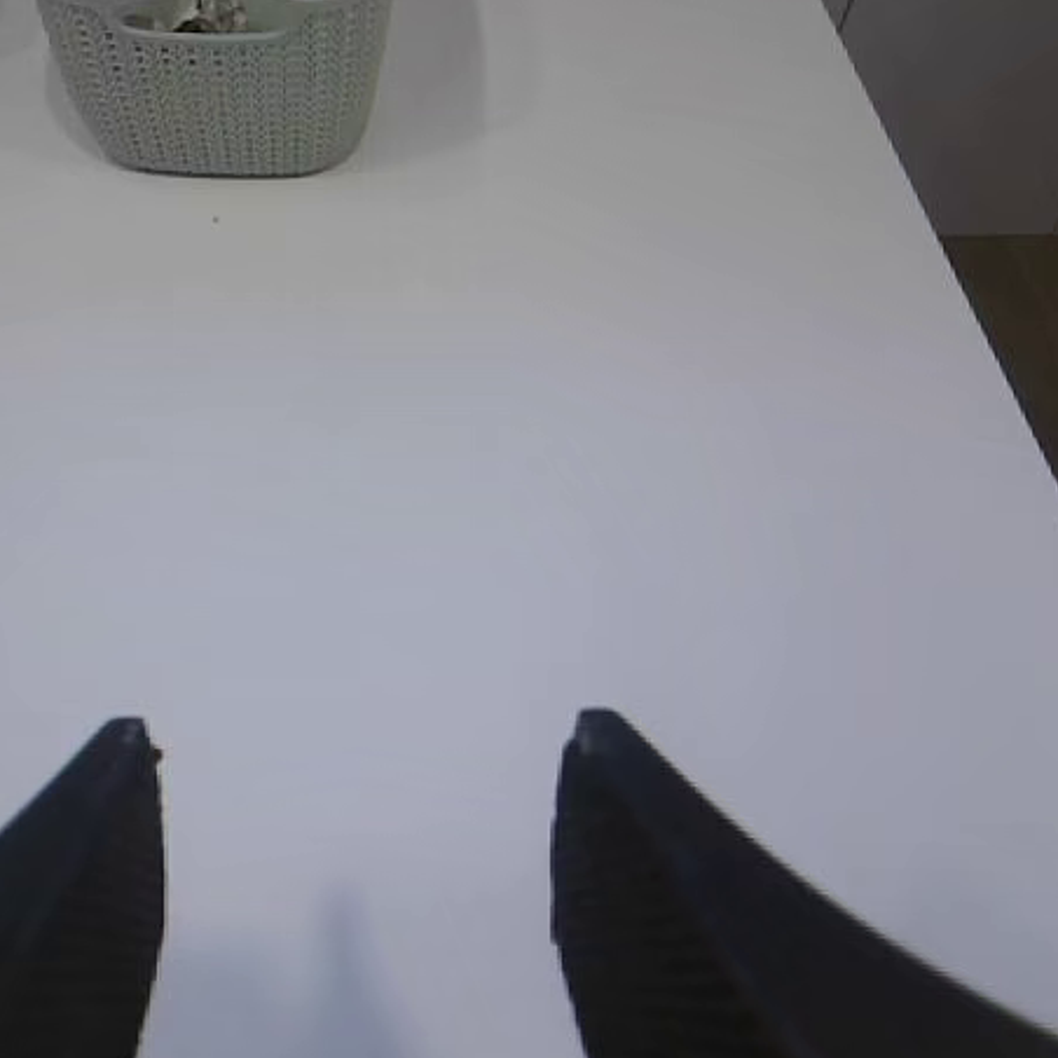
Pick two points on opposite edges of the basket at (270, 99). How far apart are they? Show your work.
Actual size ≈ 13.4 cm
Edge pixels: (66, 81), (375, 81)
Size in pixels = 375 - 66 = 309 px
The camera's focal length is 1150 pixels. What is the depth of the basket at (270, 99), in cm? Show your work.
Depth = focal length * actual size / size in pixels = 1150 * 13.4 / 309 = 49.9 cm
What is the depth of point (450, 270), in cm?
49.3
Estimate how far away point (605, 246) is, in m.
0.50
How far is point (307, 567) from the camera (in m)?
0.40
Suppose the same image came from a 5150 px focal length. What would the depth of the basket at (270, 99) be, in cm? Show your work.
Depth = focal length * actual size / size in pixels = 5150 * 13.4 / 309 = 223.3 cm
